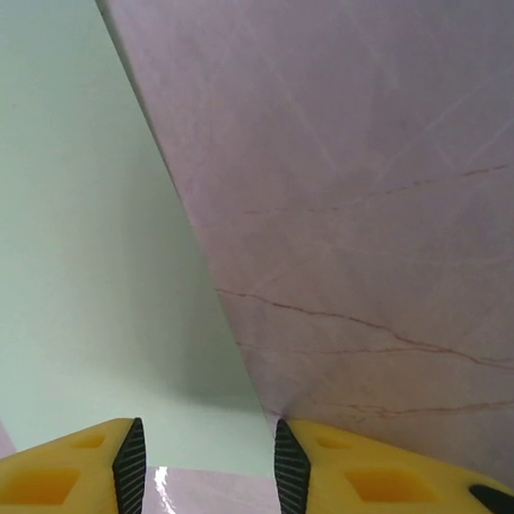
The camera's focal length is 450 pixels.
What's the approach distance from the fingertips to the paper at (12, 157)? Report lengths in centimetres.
Looks like 3.1 centimetres.
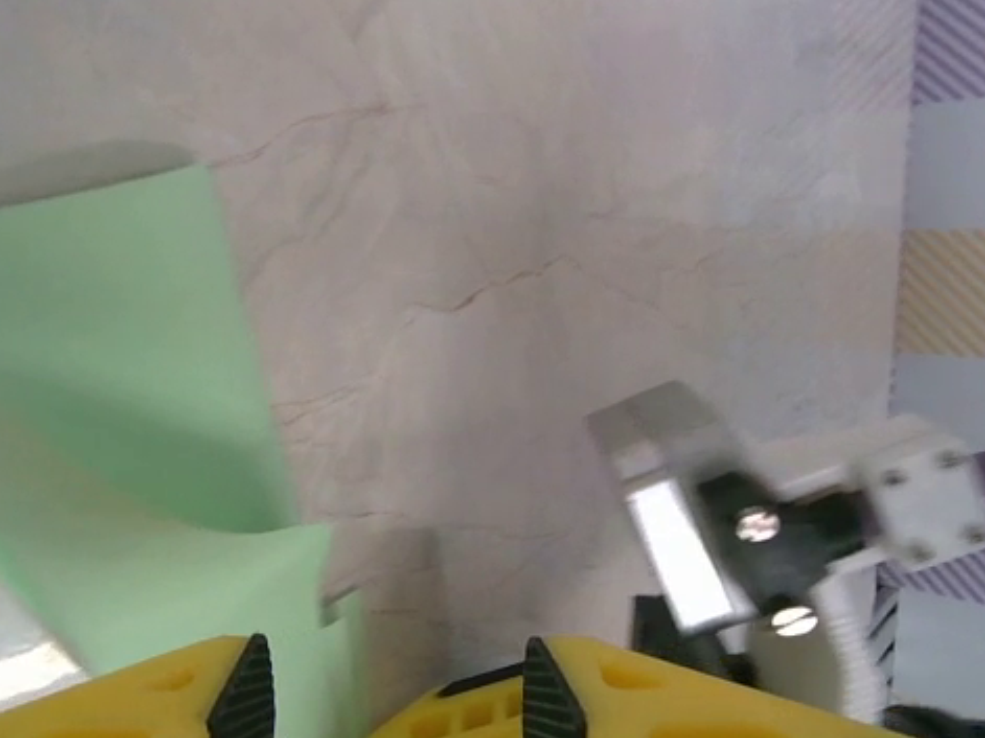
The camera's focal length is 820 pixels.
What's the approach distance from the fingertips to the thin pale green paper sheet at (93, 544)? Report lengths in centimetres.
Looks like 4.7 centimetres.
